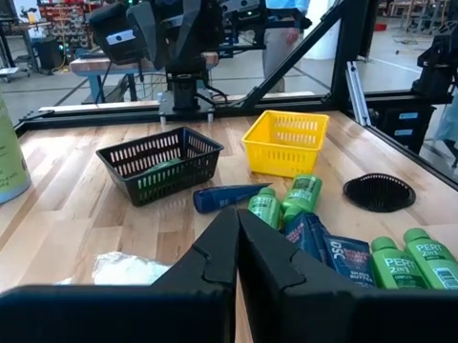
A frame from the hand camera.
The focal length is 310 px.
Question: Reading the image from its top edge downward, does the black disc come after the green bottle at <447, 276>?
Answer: no

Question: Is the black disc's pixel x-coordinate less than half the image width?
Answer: no

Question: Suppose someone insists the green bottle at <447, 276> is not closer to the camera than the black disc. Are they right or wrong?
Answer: wrong

